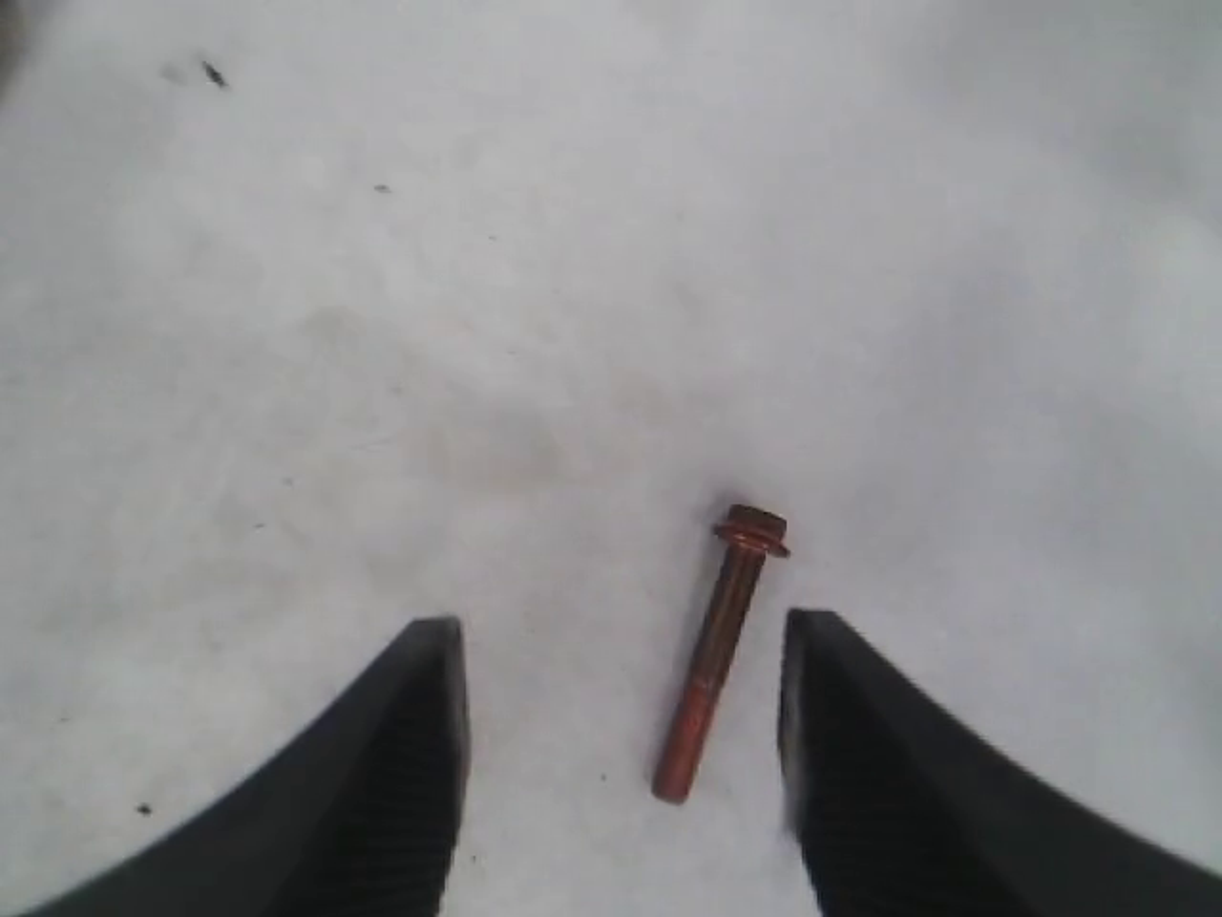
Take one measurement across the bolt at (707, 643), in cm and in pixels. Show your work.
Real size ≈ 7.5 cm
Opposite edges: (651, 780), (763, 510)
Size in pixels = √((763 − 651)² + (780 − 510)²) = 292 px
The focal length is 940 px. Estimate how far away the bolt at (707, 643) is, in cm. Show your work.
Depth = focal length × real size / size in pixels = 940 × 7.5 / 292 = 24.1 cm
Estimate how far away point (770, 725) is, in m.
0.25
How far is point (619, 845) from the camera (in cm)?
23.2
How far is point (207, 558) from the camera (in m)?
0.22
